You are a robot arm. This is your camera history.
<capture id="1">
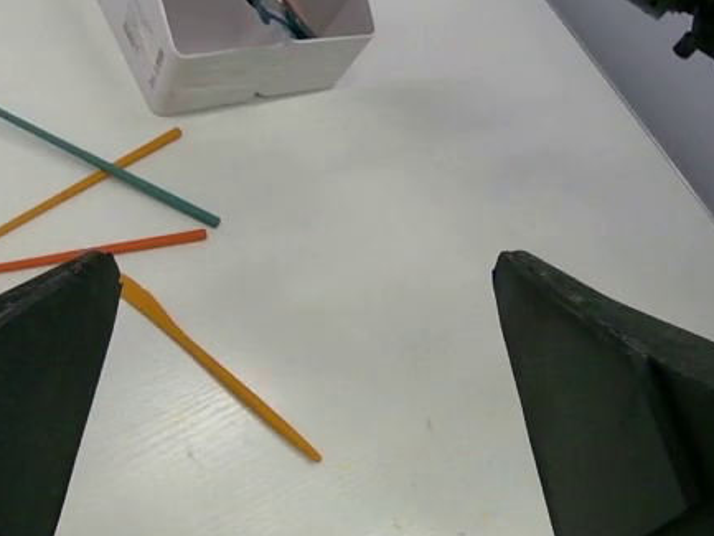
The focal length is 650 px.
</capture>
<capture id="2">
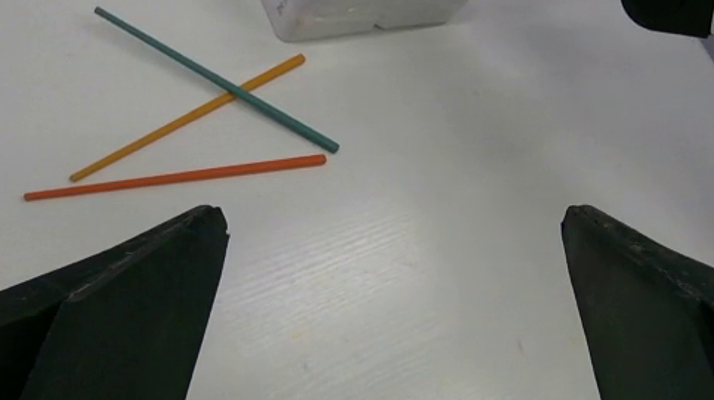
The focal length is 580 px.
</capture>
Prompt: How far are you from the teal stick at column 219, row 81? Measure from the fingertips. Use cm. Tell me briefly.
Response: My estimate: 29.6 cm.

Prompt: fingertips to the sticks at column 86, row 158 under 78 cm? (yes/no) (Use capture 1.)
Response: yes

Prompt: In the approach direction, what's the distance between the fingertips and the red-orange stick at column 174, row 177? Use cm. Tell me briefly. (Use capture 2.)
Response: The red-orange stick at column 174, row 177: 13.9 cm.

